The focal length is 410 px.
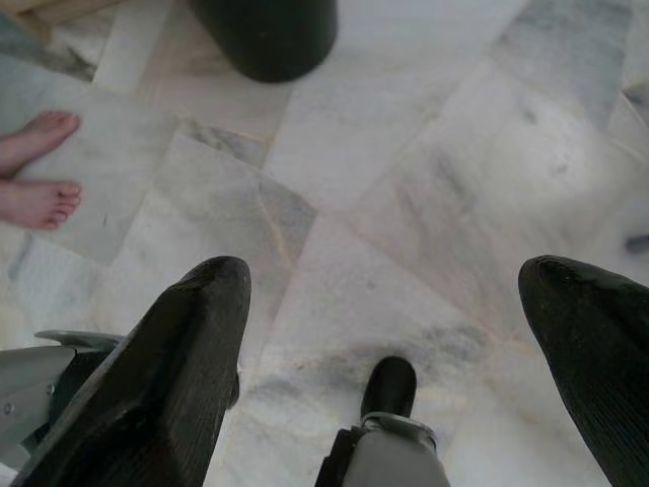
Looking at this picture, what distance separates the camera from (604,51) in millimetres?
711

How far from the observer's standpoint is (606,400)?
70mm

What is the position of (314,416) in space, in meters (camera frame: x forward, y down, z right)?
(0.655, 0.287, -0.010)

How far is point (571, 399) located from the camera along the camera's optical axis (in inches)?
3.22

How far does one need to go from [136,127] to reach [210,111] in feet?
0.517

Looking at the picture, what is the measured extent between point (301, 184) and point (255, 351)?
0.298 meters

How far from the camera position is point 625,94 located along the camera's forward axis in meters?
0.692

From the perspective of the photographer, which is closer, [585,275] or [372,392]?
[585,275]

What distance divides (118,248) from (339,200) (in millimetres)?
421

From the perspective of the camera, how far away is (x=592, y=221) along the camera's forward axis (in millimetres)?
663

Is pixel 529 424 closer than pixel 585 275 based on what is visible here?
No

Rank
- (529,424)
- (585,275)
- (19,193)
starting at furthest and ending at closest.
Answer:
(19,193) > (529,424) > (585,275)

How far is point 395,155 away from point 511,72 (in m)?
0.254

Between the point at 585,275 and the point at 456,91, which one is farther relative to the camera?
the point at 456,91

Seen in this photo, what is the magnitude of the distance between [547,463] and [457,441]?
129mm

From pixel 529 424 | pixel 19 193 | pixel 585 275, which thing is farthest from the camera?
pixel 19 193

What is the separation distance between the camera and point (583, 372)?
76 mm

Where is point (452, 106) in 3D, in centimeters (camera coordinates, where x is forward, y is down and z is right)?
(72.9, -23.0, 23.3)

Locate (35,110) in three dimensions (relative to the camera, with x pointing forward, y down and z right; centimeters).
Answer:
(88.0, -26.7, -60.6)

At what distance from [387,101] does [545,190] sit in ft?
1.012

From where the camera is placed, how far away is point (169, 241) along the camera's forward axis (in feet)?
2.463

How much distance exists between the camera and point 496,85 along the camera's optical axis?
726mm

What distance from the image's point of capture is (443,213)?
2.272ft
